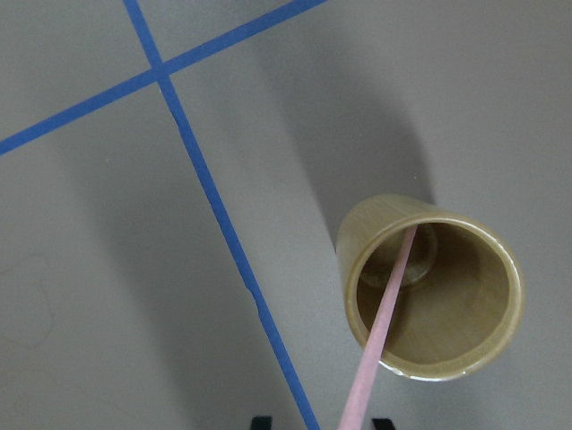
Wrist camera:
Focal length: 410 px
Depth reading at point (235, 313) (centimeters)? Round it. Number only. 34
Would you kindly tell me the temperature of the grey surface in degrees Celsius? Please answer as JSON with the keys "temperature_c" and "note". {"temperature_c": null, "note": "The temperature can't be told from a photo."}
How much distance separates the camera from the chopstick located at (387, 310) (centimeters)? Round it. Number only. 21
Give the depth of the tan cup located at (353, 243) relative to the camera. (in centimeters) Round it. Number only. 22
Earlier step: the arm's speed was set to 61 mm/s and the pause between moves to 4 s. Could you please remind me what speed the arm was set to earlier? 61 mm/s
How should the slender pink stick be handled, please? Grip it gently but firmly and move it slowly so it doesn't slip or knock into anything.
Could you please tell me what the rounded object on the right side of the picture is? A tan cup
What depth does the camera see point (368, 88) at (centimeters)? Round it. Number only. 31
